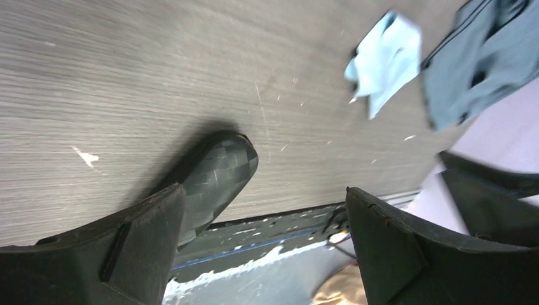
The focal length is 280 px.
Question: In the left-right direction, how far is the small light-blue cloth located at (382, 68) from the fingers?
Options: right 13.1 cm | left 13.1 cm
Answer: right 13.1 cm

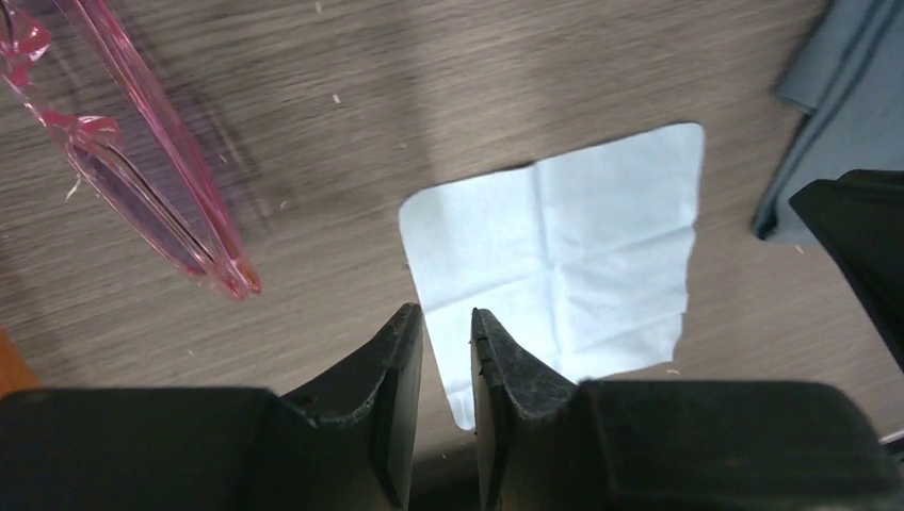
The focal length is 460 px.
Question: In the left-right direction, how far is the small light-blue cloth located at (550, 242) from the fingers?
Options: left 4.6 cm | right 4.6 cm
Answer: right 4.6 cm

